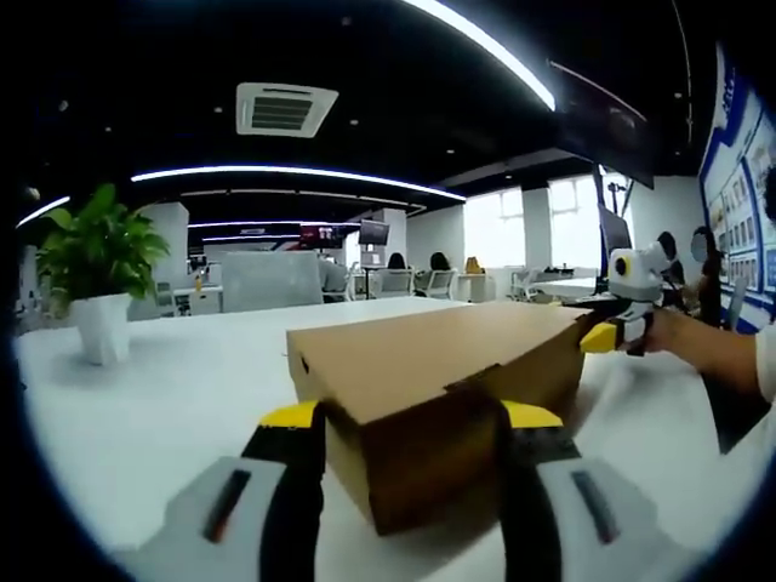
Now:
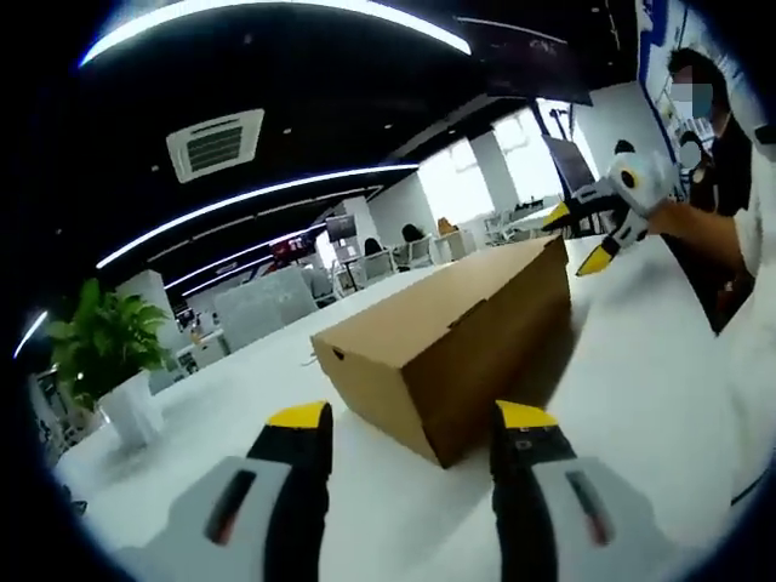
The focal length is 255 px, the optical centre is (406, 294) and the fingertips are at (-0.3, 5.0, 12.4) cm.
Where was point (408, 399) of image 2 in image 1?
[361, 459]
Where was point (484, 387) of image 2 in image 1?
[468, 465]
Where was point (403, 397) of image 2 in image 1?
[360, 452]
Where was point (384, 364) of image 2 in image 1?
[346, 411]
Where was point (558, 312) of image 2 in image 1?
[567, 388]
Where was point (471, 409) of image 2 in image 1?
[444, 487]
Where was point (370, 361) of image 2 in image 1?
[331, 395]
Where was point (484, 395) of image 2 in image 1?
[465, 475]
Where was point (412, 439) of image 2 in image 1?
[356, 490]
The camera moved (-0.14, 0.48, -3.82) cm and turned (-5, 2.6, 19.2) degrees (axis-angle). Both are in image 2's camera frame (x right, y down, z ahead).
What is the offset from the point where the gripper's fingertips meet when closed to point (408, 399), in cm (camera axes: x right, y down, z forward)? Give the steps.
Match in image 1: (361, 459)
Lens distortion: too large to triangulate
Depth ~ 13.5 cm
Right of the camera ~ 0.1 cm
Down from the camera ~ 5.9 cm
From the fingertips = (right, down, depth) - fingertips = (0.1, 5.9, 13.5) - (-0.3, 5.0, 12.4) = (0.4, 0.9, 1.1) cm
Would closing now pinch that exact spot? maybe
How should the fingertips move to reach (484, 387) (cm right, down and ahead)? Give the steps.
Match in image 1: (468, 465)
Lens distortion: too large to triangulate
Depth ~ 17.6 cm
Right of the camera ~ 5.8 cm
Down from the camera ~ 7.0 cm
From the fingertips = (right, down, depth) - fingertips = (5.8, 7.0, 17.6) - (-0.3, 5.0, 12.4) = (6.1, 2.0, 5.2) cm
Would closing now pinch that exact spot? no
